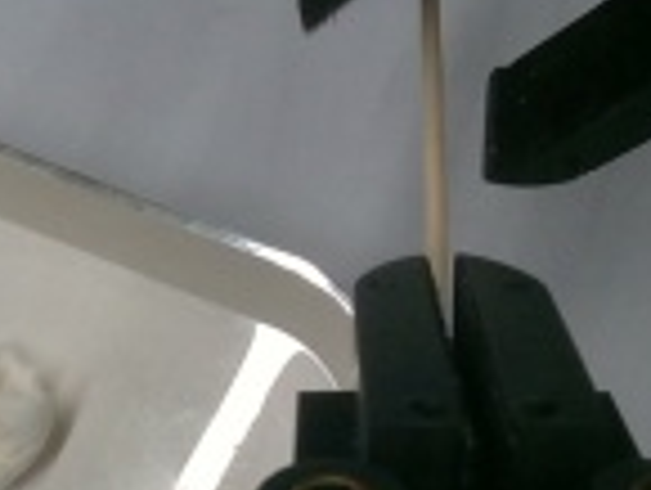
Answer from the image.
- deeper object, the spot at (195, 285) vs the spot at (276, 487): the spot at (195, 285)
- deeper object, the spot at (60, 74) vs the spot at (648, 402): the spot at (60, 74)
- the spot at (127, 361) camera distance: 17 cm
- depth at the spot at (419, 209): 18 cm
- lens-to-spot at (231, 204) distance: 18 cm
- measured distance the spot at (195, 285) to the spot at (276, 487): 10 cm
